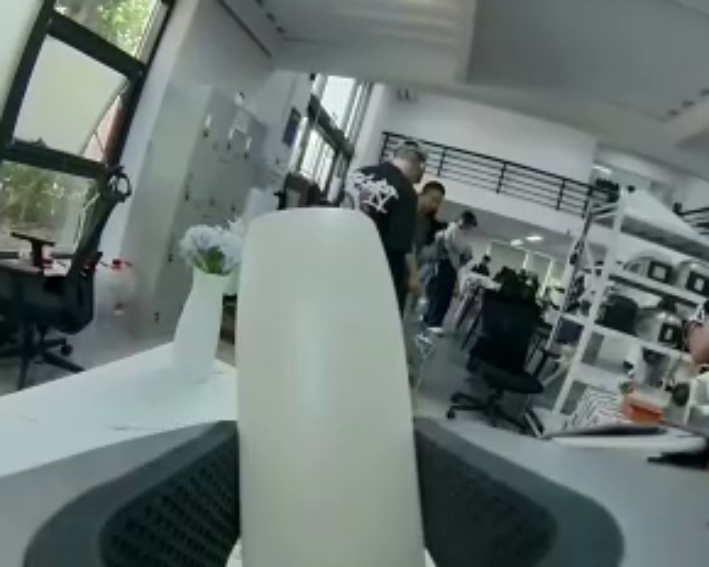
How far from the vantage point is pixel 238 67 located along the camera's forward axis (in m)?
2.954

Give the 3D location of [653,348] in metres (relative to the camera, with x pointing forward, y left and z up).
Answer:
(2.371, -2.236, -0.516)

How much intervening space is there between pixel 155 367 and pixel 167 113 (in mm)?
2290

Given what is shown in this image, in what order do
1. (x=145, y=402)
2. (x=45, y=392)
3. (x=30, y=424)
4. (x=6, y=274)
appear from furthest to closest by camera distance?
(x=6, y=274), (x=145, y=402), (x=45, y=392), (x=30, y=424)

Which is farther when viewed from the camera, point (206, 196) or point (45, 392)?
point (206, 196)

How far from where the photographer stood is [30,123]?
168.9cm

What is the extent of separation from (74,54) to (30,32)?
1.368ft

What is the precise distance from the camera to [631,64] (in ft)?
6.789

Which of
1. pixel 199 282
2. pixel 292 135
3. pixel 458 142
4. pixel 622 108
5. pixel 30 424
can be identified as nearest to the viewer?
pixel 30 424

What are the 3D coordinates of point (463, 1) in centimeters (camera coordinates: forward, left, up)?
(183.7, -69.2, 169.1)

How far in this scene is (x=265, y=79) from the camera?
3421 millimetres

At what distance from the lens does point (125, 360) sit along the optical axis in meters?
0.681

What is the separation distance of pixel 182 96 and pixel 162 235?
101.4cm

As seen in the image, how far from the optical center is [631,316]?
8.260ft

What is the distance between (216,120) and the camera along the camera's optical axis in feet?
7.723

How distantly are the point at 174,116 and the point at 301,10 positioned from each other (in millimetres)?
1528

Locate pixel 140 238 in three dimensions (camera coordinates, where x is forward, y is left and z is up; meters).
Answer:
(2.326, 1.499, 0.303)

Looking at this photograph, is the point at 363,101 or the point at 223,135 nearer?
the point at 223,135

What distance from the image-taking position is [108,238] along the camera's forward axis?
7.852ft

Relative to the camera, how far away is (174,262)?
2.419 metres

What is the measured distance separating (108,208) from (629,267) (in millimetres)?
3407

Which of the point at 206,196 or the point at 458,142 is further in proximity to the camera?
the point at 458,142

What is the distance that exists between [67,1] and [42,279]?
5.780ft
